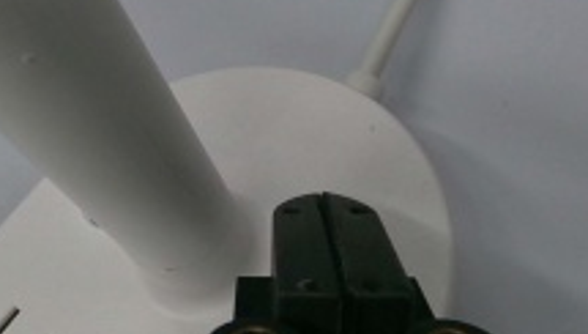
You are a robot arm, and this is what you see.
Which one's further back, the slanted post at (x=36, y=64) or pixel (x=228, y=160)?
Pixel (x=228, y=160)
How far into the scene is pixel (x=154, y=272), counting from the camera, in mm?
109 millimetres
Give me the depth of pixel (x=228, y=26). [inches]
7.9 inches
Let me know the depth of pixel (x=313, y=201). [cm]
9.8 centimetres
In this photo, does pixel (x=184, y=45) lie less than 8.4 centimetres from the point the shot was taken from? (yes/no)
No
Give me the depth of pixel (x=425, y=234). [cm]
11.6 centimetres
